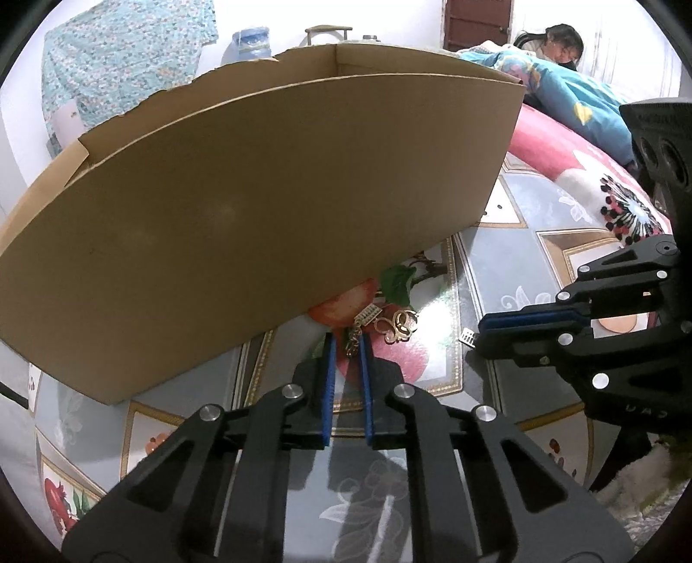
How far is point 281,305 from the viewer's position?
0.415 feet

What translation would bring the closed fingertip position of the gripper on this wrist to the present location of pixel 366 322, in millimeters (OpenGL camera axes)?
(10, 10, -9)

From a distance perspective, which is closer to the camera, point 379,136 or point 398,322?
point 379,136

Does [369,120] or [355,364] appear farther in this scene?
[355,364]

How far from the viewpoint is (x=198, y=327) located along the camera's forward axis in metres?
0.102

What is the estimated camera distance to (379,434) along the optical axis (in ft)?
0.218

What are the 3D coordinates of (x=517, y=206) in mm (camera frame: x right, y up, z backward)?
(151, 63, -197)

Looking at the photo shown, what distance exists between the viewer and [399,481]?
0.090m

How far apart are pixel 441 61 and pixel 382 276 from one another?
16.5cm

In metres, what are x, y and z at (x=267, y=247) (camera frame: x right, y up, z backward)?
(-0.029, 0.011, -0.093)

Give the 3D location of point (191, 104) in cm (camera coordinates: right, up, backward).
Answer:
(-15.2, 16.7, -18.4)

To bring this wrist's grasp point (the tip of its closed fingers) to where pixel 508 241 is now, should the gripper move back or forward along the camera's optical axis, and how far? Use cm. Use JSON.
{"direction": "forward", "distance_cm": 4.6}

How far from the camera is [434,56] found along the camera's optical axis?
0.454 ft

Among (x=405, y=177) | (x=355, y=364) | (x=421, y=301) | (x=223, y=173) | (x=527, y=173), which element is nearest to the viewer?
(x=223, y=173)

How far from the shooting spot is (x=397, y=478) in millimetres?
91

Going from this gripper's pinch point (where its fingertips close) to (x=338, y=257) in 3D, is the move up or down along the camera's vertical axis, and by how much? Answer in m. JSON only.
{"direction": "up", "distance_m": 0.044}

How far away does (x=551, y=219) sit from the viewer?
0.601 ft

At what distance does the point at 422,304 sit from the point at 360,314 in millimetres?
36

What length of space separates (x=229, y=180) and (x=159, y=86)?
2011 millimetres

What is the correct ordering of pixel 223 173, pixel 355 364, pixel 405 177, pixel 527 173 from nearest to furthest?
pixel 223 173, pixel 405 177, pixel 355 364, pixel 527 173

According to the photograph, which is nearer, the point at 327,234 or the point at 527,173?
the point at 327,234

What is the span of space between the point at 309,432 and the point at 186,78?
2.069m

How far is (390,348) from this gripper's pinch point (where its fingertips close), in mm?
22

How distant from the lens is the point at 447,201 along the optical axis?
0.140m

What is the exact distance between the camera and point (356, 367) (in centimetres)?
12.6

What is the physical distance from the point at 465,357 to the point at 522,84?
165 mm

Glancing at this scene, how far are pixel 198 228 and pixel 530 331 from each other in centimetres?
13.7
